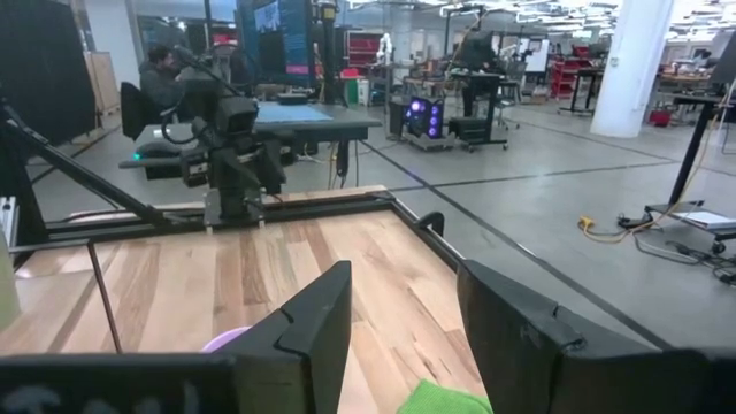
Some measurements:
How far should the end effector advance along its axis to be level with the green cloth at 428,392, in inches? Roughly 7 in.
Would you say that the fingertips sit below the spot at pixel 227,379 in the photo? No.
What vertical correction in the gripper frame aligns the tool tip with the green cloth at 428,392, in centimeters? Shift 24 cm down.
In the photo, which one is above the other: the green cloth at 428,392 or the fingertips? In the photo, the fingertips are above the green cloth at 428,392.
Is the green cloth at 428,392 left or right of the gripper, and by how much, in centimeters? Roughly 5 cm right.
